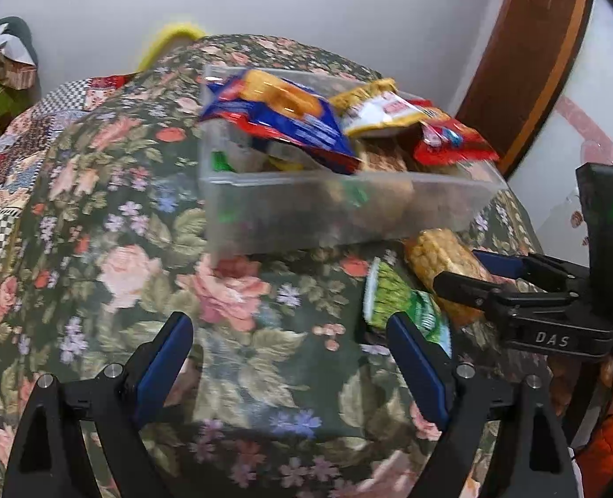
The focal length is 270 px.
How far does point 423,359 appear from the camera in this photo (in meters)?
0.08

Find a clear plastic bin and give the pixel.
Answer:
(334, 212)

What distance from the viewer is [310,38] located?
121.8cm

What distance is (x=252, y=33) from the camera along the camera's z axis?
109.9 cm

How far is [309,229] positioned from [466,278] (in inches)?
4.18

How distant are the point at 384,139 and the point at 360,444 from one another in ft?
0.70

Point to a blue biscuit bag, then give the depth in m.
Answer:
(286, 116), 0.115 m

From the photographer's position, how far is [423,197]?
17.4 cm

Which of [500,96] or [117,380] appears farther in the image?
[500,96]

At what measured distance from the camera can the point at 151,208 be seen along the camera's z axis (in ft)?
0.59

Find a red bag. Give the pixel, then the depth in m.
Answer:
[453,142], 0.174 m

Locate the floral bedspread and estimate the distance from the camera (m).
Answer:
[123,265], 0.150 m

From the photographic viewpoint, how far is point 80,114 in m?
0.55

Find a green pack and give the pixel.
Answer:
[404,305]

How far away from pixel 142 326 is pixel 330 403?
11.5 centimetres

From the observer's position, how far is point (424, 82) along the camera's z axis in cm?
167.2

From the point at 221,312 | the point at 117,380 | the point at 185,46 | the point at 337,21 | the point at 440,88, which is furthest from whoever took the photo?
the point at 440,88

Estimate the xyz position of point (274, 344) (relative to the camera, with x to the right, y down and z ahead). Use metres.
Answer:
(-0.018, 0.055, 0.148)

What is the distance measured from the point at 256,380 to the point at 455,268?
0.15 meters

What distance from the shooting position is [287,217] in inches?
5.98

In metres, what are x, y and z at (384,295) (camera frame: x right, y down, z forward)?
(0.048, 0.029, 0.160)

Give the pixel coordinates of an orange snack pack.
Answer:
[444, 261]

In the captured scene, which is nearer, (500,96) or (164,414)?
(164,414)
